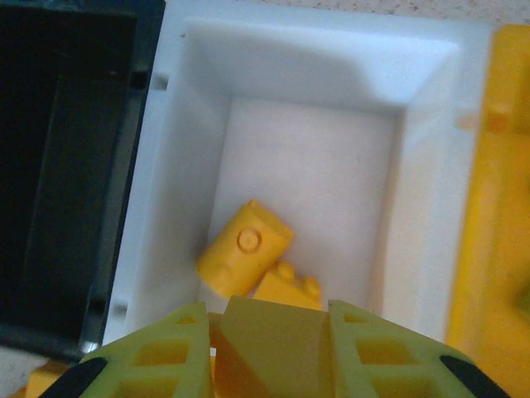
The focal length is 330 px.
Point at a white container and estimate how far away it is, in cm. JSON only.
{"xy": [323, 115], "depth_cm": 19.2}
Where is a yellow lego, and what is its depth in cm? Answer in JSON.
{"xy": [280, 286], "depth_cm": 15.9}
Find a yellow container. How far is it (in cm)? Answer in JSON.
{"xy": [483, 286], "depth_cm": 10.5}
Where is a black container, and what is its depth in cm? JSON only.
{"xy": [76, 58], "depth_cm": 18.1}
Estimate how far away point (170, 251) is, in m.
0.145
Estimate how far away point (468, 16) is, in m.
0.186
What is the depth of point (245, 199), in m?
0.195
